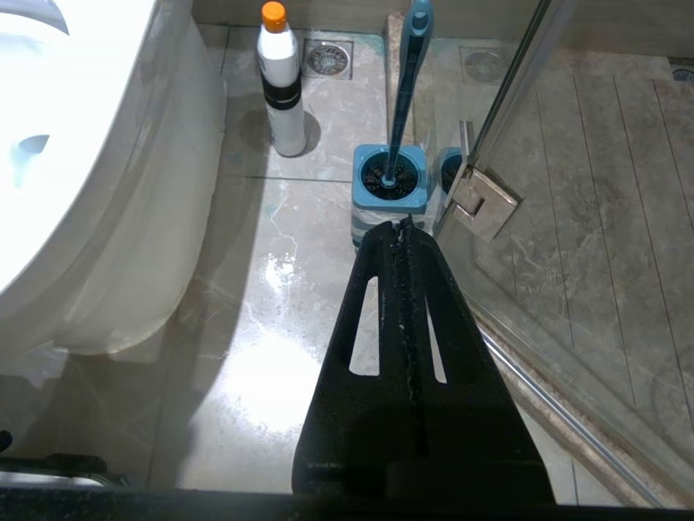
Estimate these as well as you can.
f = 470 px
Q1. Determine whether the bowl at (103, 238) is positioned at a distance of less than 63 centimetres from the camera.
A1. yes

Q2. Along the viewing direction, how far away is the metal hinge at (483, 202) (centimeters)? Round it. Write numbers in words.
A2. forty-seven centimetres

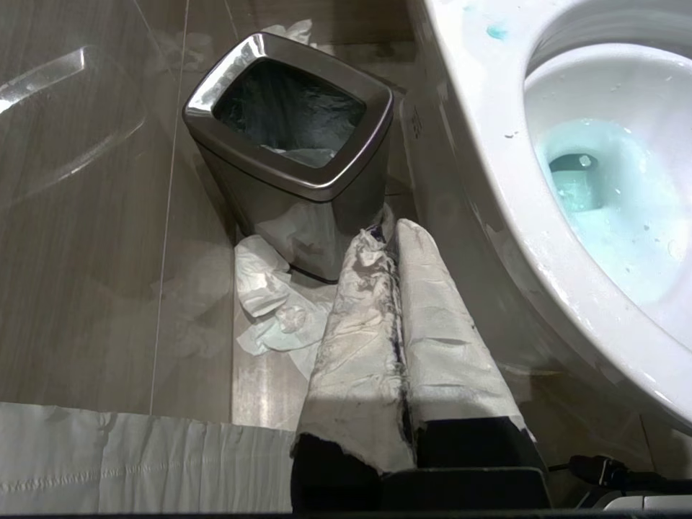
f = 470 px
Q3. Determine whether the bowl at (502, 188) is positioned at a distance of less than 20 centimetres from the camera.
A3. no

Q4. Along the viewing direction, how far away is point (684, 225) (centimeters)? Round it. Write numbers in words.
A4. forty-eight centimetres

